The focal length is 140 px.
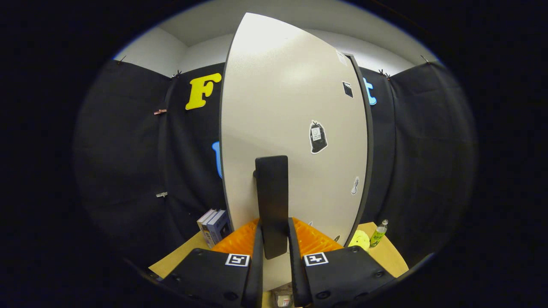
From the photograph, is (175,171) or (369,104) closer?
(369,104)

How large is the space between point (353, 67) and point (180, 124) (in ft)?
3.47

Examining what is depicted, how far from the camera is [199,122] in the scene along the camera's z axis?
2.661ft

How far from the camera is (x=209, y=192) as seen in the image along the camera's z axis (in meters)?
0.84

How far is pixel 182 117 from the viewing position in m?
0.80

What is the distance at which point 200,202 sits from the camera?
0.86 m

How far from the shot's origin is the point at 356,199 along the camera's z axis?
1.048ft

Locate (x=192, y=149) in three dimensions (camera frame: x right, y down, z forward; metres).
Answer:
(-0.568, -0.081, 0.820)

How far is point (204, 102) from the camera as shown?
31.54 inches

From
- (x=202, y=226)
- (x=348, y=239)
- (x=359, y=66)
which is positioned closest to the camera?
(x=348, y=239)

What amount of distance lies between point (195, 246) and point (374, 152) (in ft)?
4.38

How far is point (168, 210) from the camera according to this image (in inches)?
29.81

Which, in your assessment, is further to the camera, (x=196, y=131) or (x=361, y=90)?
(x=196, y=131)

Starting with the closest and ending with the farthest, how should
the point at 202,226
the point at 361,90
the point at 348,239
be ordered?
the point at 361,90 < the point at 348,239 < the point at 202,226

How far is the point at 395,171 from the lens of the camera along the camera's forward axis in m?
0.83

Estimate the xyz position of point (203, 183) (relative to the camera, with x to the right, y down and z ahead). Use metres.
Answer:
(-0.499, 0.186, 0.837)

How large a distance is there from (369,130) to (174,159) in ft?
3.66

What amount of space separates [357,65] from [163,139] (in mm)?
1223

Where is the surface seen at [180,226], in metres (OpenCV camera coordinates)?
(-0.762, 0.610, 0.783)

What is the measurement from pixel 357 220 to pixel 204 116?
3.365 ft

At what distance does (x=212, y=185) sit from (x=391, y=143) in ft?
4.47

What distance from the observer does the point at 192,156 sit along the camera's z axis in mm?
819

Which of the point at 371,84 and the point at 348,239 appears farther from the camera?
the point at 371,84
